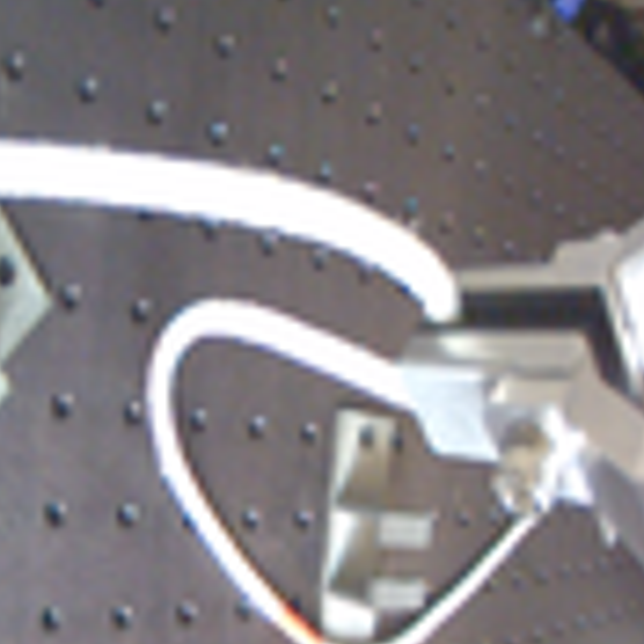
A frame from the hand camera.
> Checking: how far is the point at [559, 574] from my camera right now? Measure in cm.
41.6
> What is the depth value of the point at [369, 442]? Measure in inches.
12.2
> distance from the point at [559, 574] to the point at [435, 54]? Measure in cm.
22.7
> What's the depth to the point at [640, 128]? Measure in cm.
49.4
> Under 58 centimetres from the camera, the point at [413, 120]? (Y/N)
Y
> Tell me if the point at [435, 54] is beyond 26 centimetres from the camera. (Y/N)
Y
